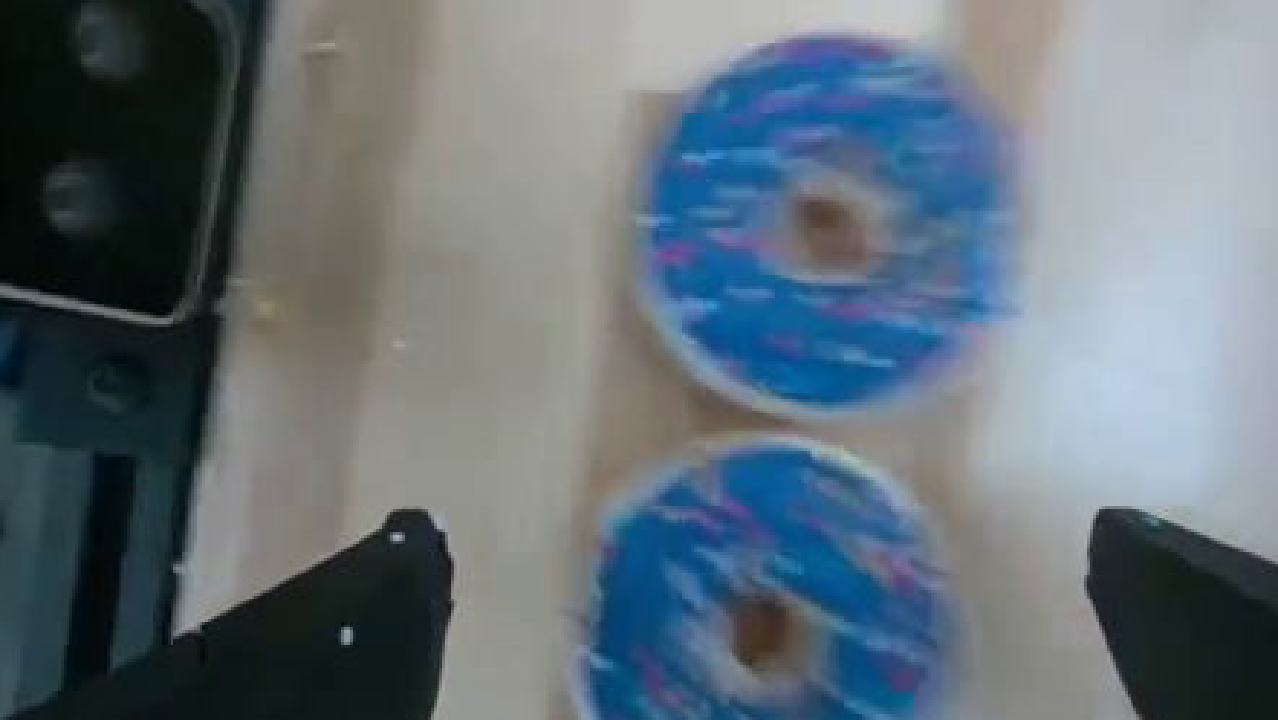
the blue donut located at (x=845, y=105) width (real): 45 mm
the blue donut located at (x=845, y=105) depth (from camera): 114 mm
